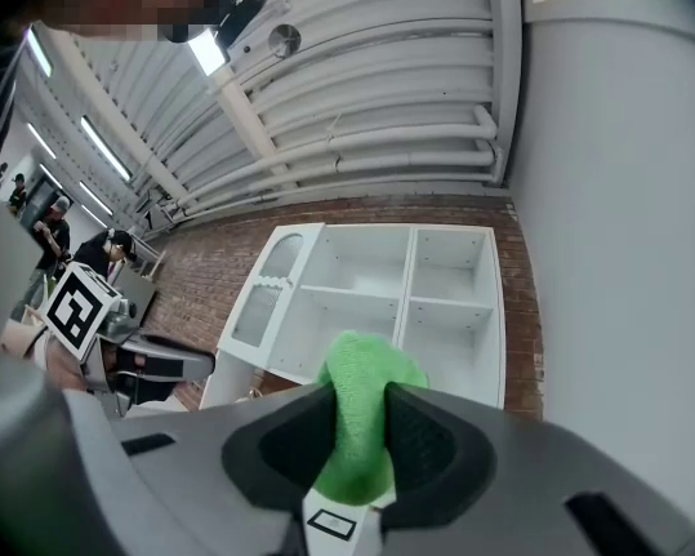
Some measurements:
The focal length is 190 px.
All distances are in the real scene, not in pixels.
[request] How far is the spot at (330,276) to the spot at (480,168)?
[reply] 115.4 centimetres
[request] What's the depth of the spot at (368,298) in this frame?
[reply] 66.7 centimetres
[request] How do the spot at (355,319) and the cloth at (359,413) compare, which is closer to the camera?
[reply] The cloth at (359,413)
